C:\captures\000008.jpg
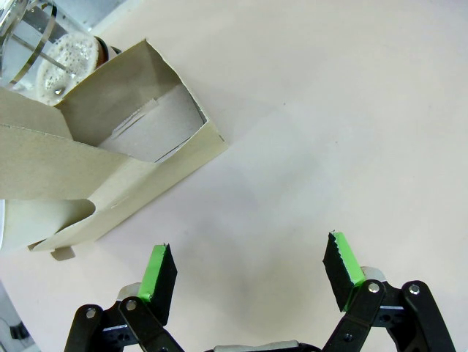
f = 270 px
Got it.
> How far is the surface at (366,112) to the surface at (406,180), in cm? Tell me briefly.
Approximately 7.8 cm.
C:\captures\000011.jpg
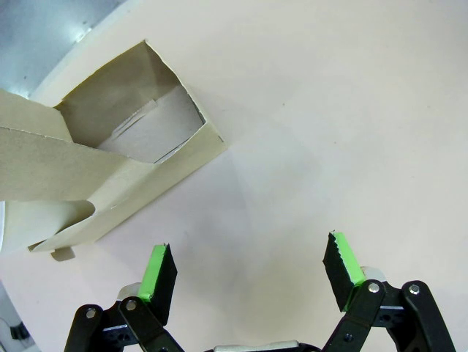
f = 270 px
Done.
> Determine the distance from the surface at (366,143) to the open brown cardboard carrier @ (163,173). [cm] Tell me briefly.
Roughly 18.5 cm in a straight line.
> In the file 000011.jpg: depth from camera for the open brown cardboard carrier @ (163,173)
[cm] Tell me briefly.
Close to 20.9 cm.
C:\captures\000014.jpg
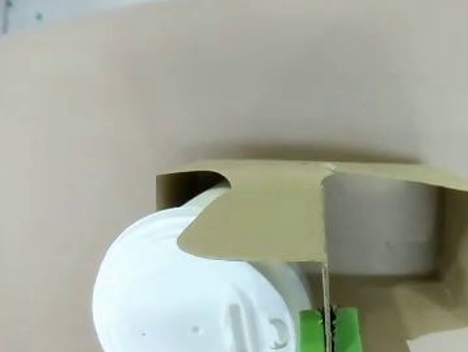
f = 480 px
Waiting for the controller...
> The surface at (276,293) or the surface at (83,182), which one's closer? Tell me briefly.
The surface at (276,293) is nearer the lens.
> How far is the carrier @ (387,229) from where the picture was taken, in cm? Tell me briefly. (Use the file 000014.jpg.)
36.1 cm.
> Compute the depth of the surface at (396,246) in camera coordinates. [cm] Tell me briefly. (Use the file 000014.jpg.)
It's about 36.1 cm away.
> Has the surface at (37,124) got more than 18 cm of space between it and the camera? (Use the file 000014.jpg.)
Yes
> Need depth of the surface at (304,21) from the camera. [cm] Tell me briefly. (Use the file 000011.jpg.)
24.1 cm from the camera.
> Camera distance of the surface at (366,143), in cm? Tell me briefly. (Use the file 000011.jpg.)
Somewhere near 22.7 cm.
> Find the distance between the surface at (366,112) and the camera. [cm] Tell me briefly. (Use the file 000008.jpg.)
The surface at (366,112) sits about 22.8 cm away.
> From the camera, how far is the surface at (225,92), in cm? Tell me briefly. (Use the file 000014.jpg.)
Approximately 37.5 cm.
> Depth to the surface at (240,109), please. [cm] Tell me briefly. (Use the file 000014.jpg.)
Close to 37.4 cm.
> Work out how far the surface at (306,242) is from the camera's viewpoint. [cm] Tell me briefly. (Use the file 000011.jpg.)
It's 23.1 cm away.
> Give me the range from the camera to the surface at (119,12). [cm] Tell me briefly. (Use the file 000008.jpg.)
That's 132.0 cm.
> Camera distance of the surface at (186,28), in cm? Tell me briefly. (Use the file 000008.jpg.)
25.8 cm.
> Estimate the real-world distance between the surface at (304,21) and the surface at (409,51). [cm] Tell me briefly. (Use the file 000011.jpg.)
The distance is about 12.3 cm.
